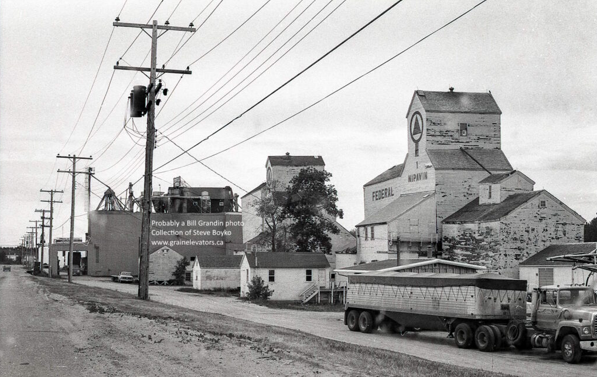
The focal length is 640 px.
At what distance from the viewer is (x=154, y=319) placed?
23891 millimetres

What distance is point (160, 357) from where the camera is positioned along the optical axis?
1565 centimetres

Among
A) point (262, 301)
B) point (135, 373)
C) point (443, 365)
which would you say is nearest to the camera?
point (135, 373)

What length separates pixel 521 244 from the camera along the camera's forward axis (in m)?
52.0

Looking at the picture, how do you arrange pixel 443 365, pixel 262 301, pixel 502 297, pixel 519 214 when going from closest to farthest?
1. pixel 443 365
2. pixel 502 297
3. pixel 519 214
4. pixel 262 301

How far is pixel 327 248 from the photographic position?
75.4m

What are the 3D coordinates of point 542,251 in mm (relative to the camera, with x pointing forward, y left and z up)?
(51614, -19533, -5025)

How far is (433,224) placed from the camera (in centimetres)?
6071

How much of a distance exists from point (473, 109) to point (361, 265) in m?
21.4

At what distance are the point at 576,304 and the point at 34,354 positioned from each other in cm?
1878

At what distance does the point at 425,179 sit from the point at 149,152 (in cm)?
3438

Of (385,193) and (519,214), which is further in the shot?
(385,193)

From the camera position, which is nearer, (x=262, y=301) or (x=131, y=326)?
(x=131, y=326)

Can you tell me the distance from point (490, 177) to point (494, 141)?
816cm

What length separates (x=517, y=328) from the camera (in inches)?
1002

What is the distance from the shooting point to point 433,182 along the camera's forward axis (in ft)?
201

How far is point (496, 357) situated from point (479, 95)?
155 feet

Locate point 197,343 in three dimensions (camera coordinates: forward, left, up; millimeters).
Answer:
(17859, 2810, -4305)

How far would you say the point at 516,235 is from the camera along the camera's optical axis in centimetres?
5193

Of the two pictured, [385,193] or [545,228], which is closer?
[545,228]

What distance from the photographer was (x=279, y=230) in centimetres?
7837

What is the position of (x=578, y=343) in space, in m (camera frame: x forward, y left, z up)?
(22.54, -9.80, -5.41)

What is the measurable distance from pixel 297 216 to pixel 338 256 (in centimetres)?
694
